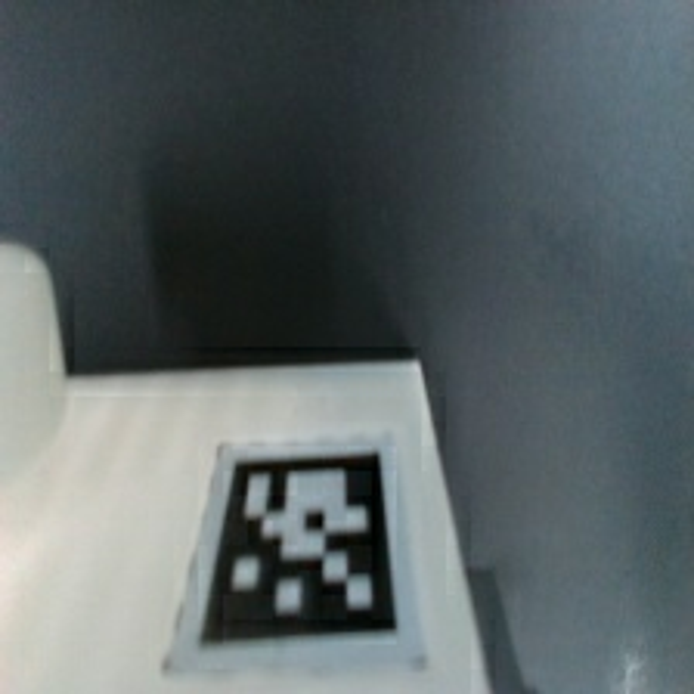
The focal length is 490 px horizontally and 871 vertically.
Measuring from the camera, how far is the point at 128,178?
0.07m

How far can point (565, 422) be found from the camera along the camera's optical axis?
0.09 metres

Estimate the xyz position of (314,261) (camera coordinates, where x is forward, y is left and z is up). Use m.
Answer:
(0.078, 0.006, 0.007)

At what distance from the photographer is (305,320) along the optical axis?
0.265 feet

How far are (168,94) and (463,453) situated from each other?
59mm

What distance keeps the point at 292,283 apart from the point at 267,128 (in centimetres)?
1.4

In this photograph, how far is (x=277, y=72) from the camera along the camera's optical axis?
0.07m

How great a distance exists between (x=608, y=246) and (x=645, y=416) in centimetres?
2.0

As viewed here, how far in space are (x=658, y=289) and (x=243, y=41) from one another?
70 millimetres

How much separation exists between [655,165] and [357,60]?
0.05 m

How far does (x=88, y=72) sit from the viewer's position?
2.84 inches

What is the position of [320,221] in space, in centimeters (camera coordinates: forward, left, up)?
(7.7, 0.5, 1.1)

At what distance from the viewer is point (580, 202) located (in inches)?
3.08

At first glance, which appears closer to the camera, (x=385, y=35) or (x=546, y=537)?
(x=385, y=35)

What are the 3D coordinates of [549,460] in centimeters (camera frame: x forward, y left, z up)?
(8.8, -3.6, -1.2)

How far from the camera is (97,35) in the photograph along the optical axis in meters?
0.07

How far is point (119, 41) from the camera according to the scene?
0.07 m

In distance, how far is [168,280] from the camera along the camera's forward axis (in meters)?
0.08
